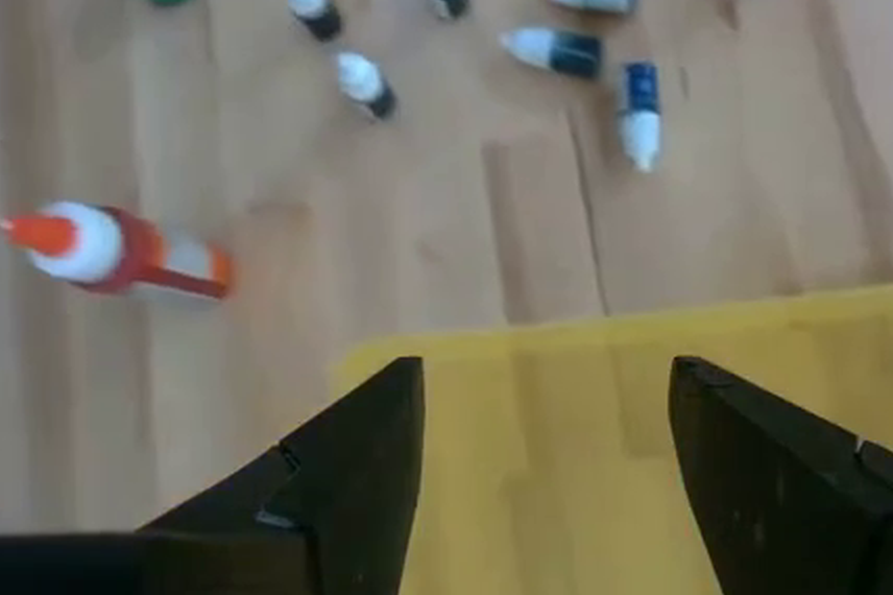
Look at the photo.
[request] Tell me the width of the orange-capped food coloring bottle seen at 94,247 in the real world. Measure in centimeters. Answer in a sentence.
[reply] Width-wise, the orange-capped food coloring bottle seen at 94,247 comes in at 3.3 cm.
